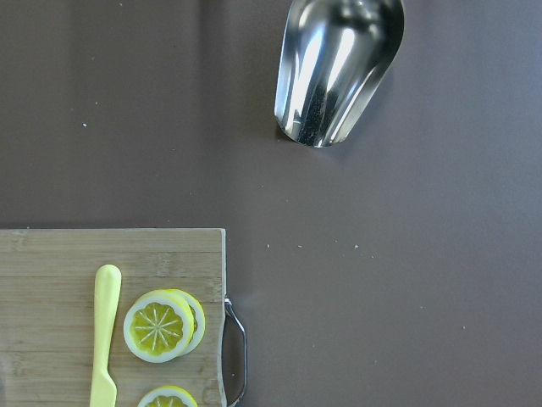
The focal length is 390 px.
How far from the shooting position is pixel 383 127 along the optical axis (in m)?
0.361

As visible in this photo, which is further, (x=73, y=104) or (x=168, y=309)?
(x=73, y=104)

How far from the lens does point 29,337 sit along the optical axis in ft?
1.149

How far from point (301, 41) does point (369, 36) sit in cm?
5.8

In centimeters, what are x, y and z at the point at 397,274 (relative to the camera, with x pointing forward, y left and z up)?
(35.9, -11.5, -6.6)

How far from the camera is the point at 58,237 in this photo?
1.155 feet

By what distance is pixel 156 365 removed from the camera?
1.137ft

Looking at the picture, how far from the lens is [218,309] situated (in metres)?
0.348

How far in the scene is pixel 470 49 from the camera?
0.359 metres

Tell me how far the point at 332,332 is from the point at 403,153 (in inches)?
6.98

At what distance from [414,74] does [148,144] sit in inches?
10.04

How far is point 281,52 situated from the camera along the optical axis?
1.196 ft

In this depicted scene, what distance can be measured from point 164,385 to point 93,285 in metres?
0.109

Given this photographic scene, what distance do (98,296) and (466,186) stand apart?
342mm

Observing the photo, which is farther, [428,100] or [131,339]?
[428,100]

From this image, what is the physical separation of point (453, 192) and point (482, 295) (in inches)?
3.81

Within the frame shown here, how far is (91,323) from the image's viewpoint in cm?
34.9

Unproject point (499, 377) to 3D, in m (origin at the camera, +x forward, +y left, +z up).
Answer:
(0.354, -0.206, -0.159)

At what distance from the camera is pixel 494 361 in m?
0.355

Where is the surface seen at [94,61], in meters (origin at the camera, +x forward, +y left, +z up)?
(0.370, 0.168, 0.133)

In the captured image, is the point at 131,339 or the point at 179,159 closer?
the point at 131,339
